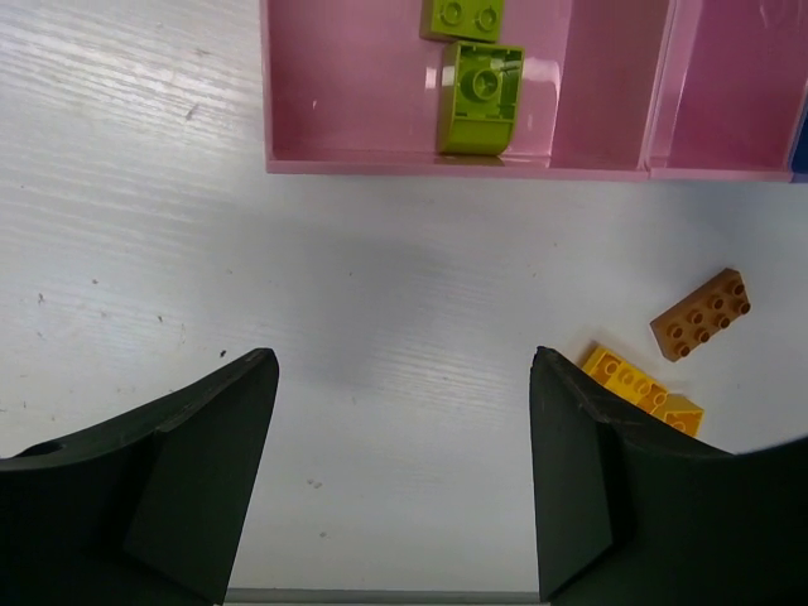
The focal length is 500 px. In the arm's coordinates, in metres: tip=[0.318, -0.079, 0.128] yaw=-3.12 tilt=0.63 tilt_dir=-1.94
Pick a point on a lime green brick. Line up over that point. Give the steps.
Lime green brick: at (481, 76)
Spot straight below the gripper: (334, 274)
Error right in the image ~ 0.066 m
Error up in the image ~ 0.094 m
Image right, in the arm's axes = (cos(yaw), sin(yaw)) = (cos(-3.12), sin(-3.12)) = (-1.000, -0.022)
Image up, in the arm's axes = (-sin(yaw), cos(yaw)) = (0.022, -1.000)
Move = error right * image right + error up * image up = 0.066 * (-1.000, -0.022) + 0.094 * (0.022, -1.000) = (-0.064, -0.095) m
New position = tip + move = (0.318, -0.079) + (-0.064, -0.095) = (0.254, -0.174) m
Distance to move = sqrt((-0.064)**2 + (-0.095)**2) = 0.115 m
Lined up before moving (within 0.02 m)? 0.115 >= 0.02, so no
